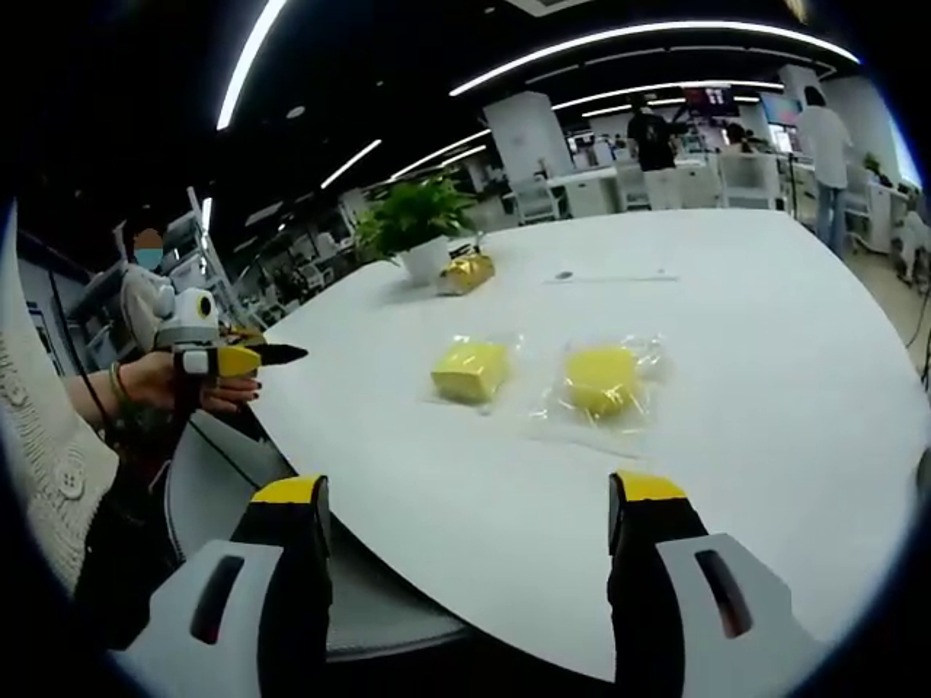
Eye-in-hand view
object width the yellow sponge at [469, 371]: 9.9 centimeters
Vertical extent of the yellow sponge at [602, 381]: 4.0 centimeters
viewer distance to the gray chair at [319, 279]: 503.9 centimeters
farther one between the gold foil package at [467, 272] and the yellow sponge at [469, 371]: The gold foil package
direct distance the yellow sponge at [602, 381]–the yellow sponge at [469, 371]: 16.2 centimeters
